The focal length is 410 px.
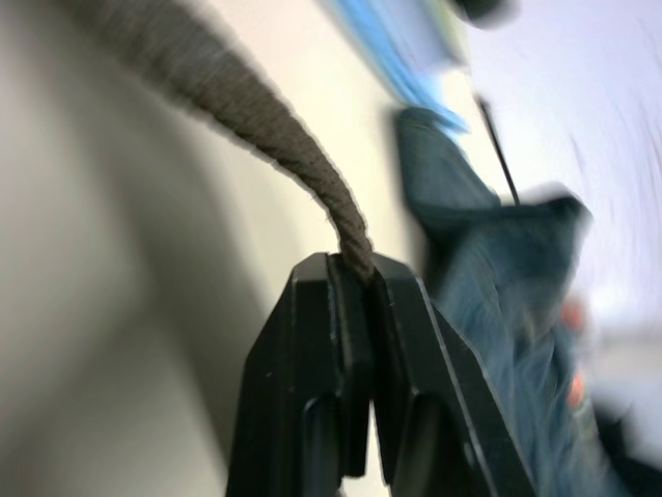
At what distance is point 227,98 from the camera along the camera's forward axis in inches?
2.60

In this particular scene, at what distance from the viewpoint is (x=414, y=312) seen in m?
0.07

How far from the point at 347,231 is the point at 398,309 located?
18mm

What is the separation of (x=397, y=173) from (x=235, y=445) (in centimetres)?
19.7

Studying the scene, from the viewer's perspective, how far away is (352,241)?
7.5cm

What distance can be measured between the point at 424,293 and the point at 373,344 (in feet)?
0.04

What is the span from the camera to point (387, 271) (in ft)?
0.24

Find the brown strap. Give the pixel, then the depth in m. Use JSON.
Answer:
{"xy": [227, 94], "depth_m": 0.066}

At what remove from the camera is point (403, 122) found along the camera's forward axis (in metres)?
0.25

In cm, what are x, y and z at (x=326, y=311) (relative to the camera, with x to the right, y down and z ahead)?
(-0.1, 1.0, 6.3)

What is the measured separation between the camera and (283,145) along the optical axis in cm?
7.0

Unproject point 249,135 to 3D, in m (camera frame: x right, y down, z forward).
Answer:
(-0.014, -0.019, 0.069)

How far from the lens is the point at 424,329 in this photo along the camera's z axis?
64mm

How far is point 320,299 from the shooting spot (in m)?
0.07
